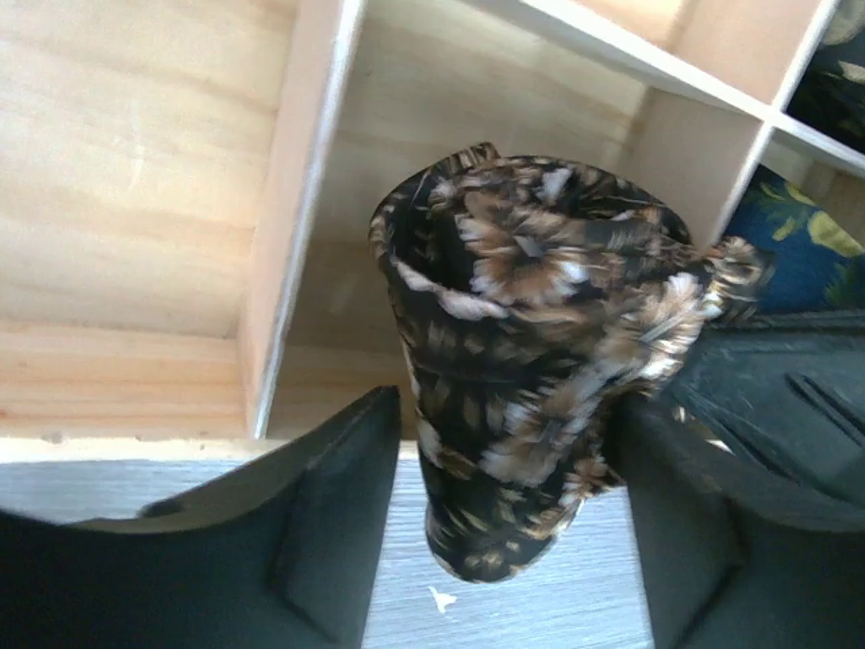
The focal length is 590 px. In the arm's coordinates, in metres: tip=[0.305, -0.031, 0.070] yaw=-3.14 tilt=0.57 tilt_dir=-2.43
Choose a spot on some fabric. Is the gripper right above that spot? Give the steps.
Fabric: pixel (554, 291)
Going straight down, the gripper lands at: (507, 398)
Error right in the picture ≈ -0.005 m (measured parallel to the ground, though from here the point appears right of the landing spot)
Error up in the picture ≈ 0.045 m
Picture right, in the arm's axes = (cos(yaw), sin(yaw)) = (cos(-3.14), sin(-3.14)) = (-1.000, -0.002)
Picture up, in the arm's axes = (-sin(yaw), cos(yaw)) = (0.002, -1.000)
Move = error right · picture right + error up · picture up = -0.005 · (-1.000, -0.002) + 0.045 · (0.002, -1.000) = (0.005, -0.045) m
Goal = tip + move = (0.305, -0.031) + (0.005, -0.045) = (0.310, -0.076) m
Length of the move = √(0.005² + (-0.045)²) = 0.045 m
Lined up (within 0.02 m)? 0.045 ≥ 0.02, so no
